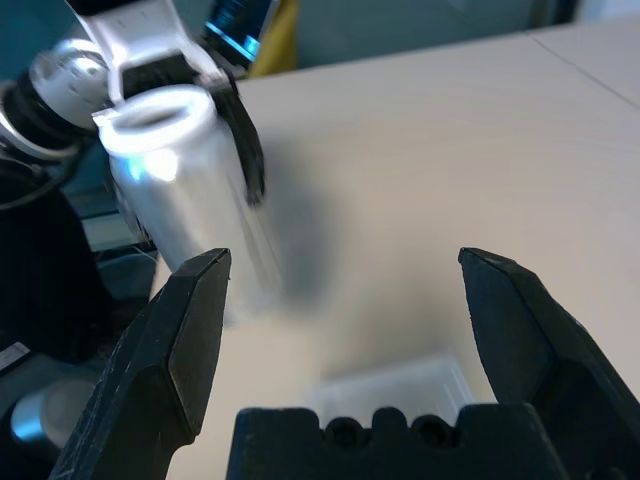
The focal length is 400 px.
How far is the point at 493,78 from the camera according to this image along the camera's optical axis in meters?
0.620

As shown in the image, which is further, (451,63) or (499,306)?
(451,63)

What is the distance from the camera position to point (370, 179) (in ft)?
1.513

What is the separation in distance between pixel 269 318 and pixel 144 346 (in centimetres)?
26.4

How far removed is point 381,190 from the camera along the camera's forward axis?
0.444 m

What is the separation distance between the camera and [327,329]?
325 mm

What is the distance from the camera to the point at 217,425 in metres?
0.279

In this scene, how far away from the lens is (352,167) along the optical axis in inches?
19.12

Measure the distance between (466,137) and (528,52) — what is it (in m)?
0.316

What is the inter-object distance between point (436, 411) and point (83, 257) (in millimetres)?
1103

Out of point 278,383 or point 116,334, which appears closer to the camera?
point 278,383

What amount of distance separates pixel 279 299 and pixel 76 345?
39.34 inches

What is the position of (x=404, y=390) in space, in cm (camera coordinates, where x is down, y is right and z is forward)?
(10.7, 6.3, 27.8)

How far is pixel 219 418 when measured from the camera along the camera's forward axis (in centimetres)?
28.3

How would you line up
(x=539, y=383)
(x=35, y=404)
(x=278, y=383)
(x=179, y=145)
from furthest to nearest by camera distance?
(x=35, y=404) > (x=278, y=383) > (x=179, y=145) > (x=539, y=383)

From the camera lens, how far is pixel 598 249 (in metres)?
0.347

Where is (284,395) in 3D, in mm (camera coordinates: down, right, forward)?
(115, -22, 289)

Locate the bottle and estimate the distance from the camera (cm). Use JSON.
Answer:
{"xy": [175, 169], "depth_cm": 15.4}
